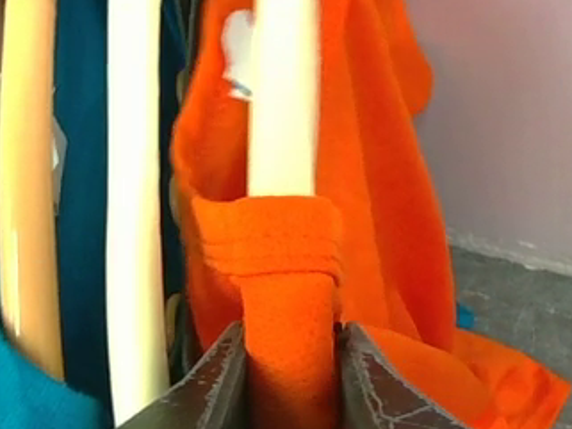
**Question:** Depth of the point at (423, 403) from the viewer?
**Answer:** 9.7 cm.

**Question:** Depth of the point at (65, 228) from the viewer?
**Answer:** 16.5 cm.

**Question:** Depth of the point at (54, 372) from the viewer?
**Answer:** 14.0 cm.

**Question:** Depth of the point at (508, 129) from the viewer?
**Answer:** 48.6 cm.

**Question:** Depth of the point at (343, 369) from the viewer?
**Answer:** 12.3 cm.

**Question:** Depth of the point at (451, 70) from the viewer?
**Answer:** 46.3 cm.

